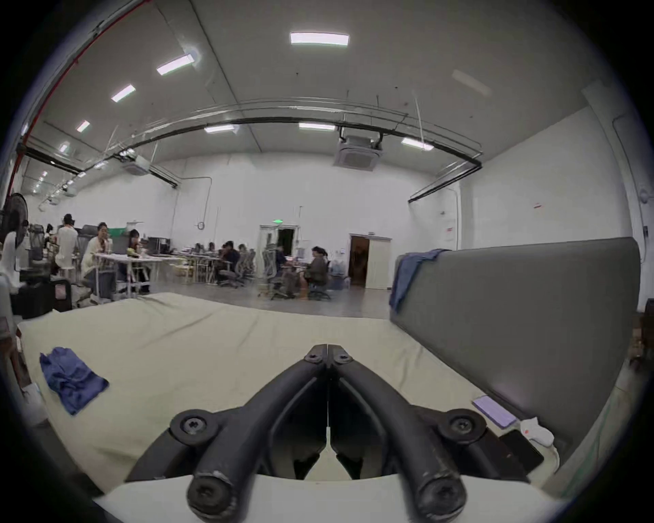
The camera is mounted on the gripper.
**Question:** Could you check which is nearer to the camera, point (273, 369) or point (190, 179)?
**Answer:** point (273, 369)

**Question:** Tell me how far into the scene point (378, 312) sits, measured from the camera. No need to be exact.
**Answer:** around 13 feet

**Question:** which is nearer, point (403, 195) or point (466, 220)
**Answer:** point (466, 220)

**Question:** If I'm looking through this camera, how far away is point (210, 172)? No need to be exact.
**Answer:** around 23 feet

**Question:** what is distance between point (378, 312) and point (403, 195)
No need to be exact.
**Answer:** around 19 feet

**Question:** How far is point (180, 207) from where the picture was taken? No need to be exact.
**Answer:** around 23 feet

**Question:** How distant is point (210, 172) from point (180, 207)? No need to be exact.
**Answer:** around 7 feet

